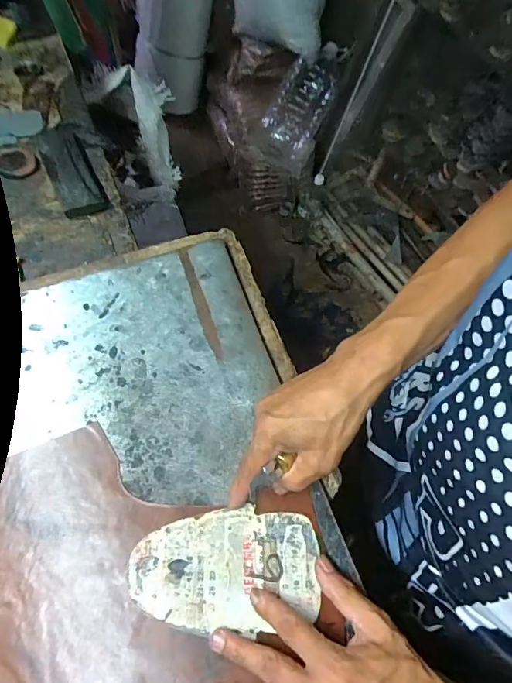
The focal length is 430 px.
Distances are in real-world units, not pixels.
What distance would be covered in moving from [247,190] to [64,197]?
117.5 cm

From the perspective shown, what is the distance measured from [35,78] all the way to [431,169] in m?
1.279

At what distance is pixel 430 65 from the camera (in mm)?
1387

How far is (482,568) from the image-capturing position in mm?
281

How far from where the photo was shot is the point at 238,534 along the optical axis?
1.200 ft

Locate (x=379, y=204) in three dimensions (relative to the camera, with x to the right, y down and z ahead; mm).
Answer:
(477, -528, 1663)

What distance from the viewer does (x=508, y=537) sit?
252 millimetres

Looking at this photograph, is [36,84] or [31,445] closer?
[31,445]

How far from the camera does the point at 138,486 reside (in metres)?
0.382

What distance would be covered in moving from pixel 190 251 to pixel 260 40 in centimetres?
146.4

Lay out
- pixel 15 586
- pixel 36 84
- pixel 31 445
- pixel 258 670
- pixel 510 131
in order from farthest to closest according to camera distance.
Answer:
pixel 510 131 > pixel 36 84 > pixel 31 445 > pixel 15 586 > pixel 258 670

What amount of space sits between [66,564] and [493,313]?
14.61 inches

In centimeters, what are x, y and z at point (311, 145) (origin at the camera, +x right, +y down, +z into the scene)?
(20.6, -72.9, 160.7)

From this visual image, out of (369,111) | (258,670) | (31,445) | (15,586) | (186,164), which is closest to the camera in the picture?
(258,670)

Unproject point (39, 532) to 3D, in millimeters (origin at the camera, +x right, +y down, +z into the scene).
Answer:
(-181, 159, 359)

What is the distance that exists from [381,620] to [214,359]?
259 millimetres

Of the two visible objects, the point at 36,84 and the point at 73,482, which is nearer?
the point at 73,482

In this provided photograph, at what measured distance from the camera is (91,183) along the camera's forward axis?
0.565 m

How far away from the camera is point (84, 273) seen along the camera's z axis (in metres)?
0.472

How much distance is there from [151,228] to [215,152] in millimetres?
817

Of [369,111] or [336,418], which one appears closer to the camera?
[336,418]

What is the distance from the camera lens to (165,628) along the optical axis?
0.335 m

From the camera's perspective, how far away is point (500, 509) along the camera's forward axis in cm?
25.7
